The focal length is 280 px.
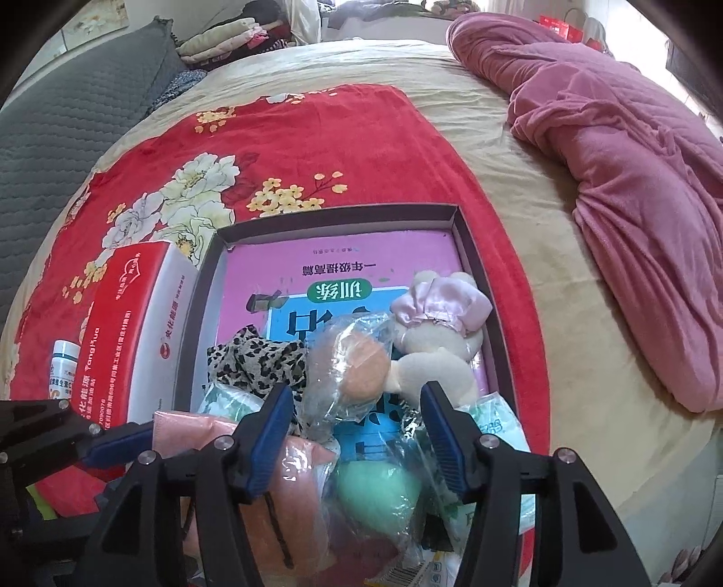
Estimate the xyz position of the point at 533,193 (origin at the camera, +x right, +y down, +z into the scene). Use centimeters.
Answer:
(22.6, -15.8, 28.1)

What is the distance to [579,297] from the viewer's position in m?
0.21

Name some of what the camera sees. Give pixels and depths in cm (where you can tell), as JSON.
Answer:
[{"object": "pink quilt", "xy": [631, 180]}, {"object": "pink satin bonnet", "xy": [434, 317], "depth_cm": 16.8}, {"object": "white vitamin bottle", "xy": [63, 361]}, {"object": "grey cushion", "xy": [68, 126]}, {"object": "leopard-print scrunchie", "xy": [256, 361], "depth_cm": 16.7}, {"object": "shallow dark box", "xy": [340, 213], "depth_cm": 22.9}]

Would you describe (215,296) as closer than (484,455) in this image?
No

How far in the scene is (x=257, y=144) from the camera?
355 mm

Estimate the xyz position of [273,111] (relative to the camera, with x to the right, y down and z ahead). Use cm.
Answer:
(-16.0, -38.6, 40.0)

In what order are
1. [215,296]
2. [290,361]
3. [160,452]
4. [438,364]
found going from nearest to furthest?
[160,452] → [438,364] → [290,361] → [215,296]

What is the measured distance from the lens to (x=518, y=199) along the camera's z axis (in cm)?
27.6

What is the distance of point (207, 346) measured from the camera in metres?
0.20

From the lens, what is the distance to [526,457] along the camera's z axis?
0.227 ft

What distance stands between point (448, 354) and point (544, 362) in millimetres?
89

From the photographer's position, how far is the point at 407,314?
7.24 inches

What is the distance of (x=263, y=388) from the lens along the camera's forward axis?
0.527 ft

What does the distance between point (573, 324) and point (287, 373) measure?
242 millimetres

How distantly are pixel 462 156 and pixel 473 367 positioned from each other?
30.3 centimetres

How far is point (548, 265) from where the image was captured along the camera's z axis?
22.5 cm

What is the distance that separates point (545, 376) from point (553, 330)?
0.168 ft

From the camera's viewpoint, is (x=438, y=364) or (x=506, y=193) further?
(x=506, y=193)
